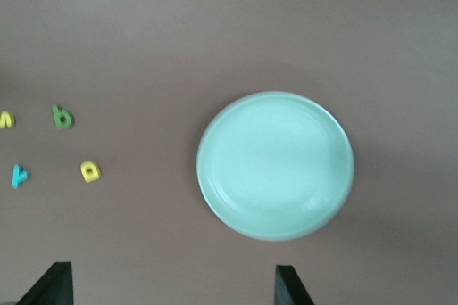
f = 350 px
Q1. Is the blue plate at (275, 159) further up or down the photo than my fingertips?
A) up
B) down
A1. A)

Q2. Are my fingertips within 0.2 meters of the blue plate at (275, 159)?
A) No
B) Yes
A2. A)

